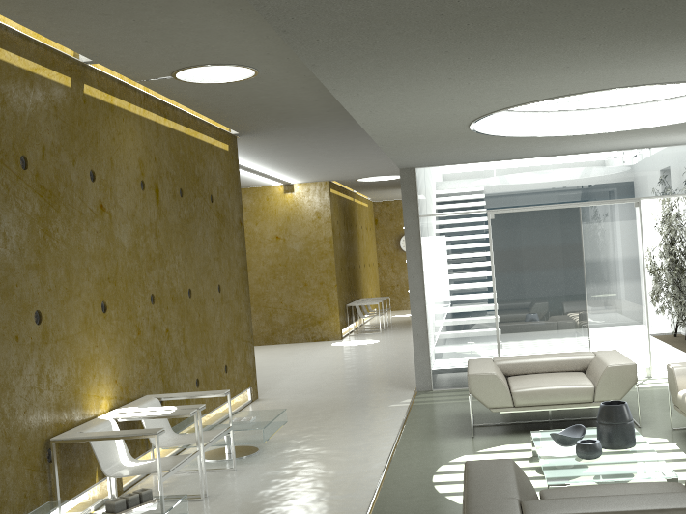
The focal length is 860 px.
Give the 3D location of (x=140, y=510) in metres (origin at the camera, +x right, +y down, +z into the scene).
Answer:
(-1.18, 1.48, 5.05)

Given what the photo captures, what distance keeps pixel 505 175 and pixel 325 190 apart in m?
7.92

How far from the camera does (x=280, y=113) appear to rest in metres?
9.41

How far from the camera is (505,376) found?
8.21m

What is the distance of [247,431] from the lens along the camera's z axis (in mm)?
7810

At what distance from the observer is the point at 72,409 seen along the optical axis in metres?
6.01

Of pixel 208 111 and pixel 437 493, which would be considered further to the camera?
pixel 208 111

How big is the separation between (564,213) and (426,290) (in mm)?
1879

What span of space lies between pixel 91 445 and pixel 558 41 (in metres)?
3.90

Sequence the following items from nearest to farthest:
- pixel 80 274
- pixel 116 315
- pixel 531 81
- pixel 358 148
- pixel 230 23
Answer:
pixel 531 81, pixel 230 23, pixel 80 274, pixel 116 315, pixel 358 148

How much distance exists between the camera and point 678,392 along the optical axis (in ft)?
22.1

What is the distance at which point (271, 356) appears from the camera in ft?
51.2

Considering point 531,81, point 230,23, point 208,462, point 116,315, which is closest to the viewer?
point 531,81

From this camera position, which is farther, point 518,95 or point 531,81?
point 518,95

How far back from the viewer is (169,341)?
7954mm

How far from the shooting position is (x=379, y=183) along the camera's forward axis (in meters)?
19.2

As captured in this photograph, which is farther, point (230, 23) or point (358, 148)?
point (358, 148)

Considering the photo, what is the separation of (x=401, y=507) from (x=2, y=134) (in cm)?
346

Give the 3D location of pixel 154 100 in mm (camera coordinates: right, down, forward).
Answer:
(-1742, -1442, 8096)

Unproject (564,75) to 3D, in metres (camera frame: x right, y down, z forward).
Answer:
(1.38, -1.13, 5.28)

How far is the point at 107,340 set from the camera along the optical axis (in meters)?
6.66

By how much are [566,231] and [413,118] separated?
412cm

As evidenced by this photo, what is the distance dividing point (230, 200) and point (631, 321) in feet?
16.3
